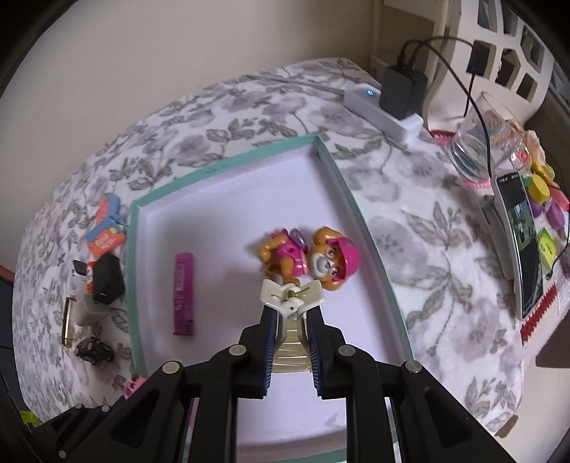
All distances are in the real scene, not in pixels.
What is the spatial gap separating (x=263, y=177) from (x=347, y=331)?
6.97 inches

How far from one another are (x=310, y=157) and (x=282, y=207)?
0.072 meters

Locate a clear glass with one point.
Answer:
[477, 142]

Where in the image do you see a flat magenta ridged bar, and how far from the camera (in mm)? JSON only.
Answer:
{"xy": [184, 293], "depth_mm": 184}

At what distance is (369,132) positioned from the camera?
244 millimetres

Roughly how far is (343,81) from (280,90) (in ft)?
0.388

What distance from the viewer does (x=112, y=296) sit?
0.198 meters

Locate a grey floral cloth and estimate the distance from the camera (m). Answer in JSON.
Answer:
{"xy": [420, 227], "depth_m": 0.192}

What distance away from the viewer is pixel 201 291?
0.194 m

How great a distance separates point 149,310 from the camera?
194mm

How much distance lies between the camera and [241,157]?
8.46 inches

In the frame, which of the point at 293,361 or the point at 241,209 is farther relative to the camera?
the point at 241,209

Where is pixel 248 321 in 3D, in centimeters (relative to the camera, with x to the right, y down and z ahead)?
(-3.5, 6.0, 18.0)

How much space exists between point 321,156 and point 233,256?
0.142 meters

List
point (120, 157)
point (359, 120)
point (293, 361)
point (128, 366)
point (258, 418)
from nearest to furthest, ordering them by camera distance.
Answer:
point (293, 361), point (258, 418), point (128, 366), point (359, 120), point (120, 157)

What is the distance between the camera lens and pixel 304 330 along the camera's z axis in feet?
0.338

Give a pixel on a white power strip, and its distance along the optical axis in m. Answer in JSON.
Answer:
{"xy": [383, 112], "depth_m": 0.222}

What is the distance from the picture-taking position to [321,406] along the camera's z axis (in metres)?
0.147

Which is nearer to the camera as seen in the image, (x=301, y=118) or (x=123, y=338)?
(x=123, y=338)

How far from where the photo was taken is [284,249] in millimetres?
171

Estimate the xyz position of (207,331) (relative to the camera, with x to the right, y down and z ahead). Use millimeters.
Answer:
(-74, 73, 180)
